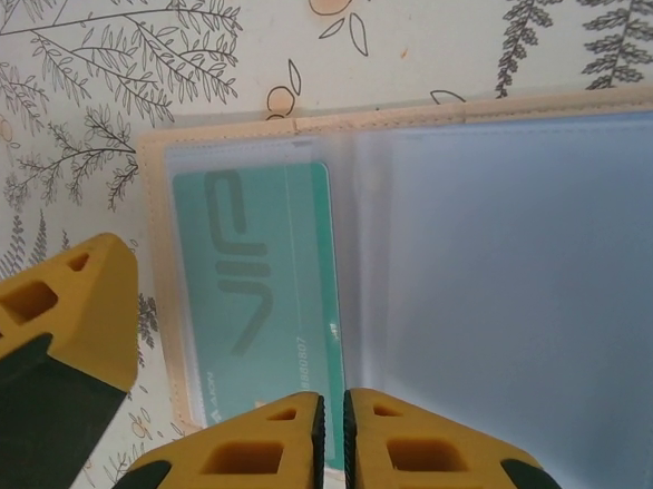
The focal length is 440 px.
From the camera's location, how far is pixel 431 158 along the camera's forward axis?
9.9 cm

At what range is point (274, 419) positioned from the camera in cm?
7.7

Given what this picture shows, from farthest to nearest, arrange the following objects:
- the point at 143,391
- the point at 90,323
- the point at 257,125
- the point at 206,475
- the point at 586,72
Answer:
the point at 143,391 → the point at 257,125 → the point at 90,323 → the point at 586,72 → the point at 206,475

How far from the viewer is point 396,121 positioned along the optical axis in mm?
104

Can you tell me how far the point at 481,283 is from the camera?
0.094m

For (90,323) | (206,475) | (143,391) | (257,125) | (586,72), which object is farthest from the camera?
(143,391)

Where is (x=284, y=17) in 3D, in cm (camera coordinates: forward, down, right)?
(11.5, -5.9, -1.1)

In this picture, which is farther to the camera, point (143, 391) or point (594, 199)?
point (143, 391)

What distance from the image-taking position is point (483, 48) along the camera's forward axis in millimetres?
92

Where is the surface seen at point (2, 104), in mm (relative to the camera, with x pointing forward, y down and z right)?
(196, -62, -144)

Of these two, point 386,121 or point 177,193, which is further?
point 177,193

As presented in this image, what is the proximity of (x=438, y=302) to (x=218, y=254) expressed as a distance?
6.6 cm

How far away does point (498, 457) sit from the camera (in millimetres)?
63

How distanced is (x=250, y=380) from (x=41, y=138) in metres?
0.138

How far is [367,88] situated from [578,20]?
45mm

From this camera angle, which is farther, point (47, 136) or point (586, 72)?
point (47, 136)

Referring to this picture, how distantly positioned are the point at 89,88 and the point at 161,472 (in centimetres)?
14.9

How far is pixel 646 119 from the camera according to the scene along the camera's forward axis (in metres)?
0.079

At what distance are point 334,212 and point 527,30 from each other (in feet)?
0.185

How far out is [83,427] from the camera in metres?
0.111

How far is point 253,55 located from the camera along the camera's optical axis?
122mm

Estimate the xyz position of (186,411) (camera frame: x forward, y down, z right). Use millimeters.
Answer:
(166, 64, -53)
